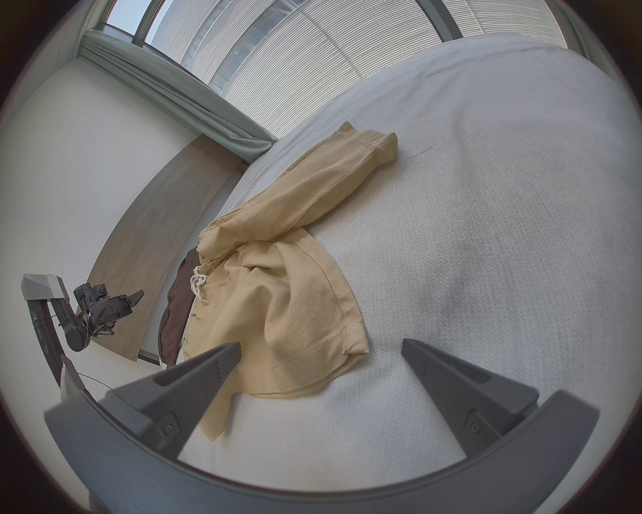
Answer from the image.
How far would I have to move to get from pixel (292, 261) to pixel (205, 207) in a straight line?
[1] 675 millimeters
[2] 3098 millimeters
[3] 1121 millimeters
[4] 1864 millimeters
Answer: 3
How far is pixel (205, 207) from me, looking through this camera?
[1] 962 millimeters
[2] 8599 millimeters
[3] 1997 millimeters
[4] 4144 millimeters
Answer: 1
Pixel (221, 241) is how far from the camera?
[1] 283 millimeters
[2] 402 millimeters
[3] 809 millimeters
[4] 570 millimeters
Answer: 1
Of the two, pixel (318, 106) and pixel (292, 261), which one is farther back?
[1] pixel (292, 261)
[2] pixel (318, 106)
Answer: 2
Compare the depth of pixel (409, 109) and pixel (338, 344); which is closer to the camera?
[1] pixel (338, 344)
[2] pixel (409, 109)
Answer: 1
please estimate depth for pixel (356, 232)
[1] 141 millimeters
[2] 306 millimeters
Answer: 1
Estimate the distance that separates pixel (338, 344) and pixel (356, 232).
[1] 140 millimeters
[2] 87 millimeters
[3] 227 millimeters
[4] 54 millimeters
Answer: 2
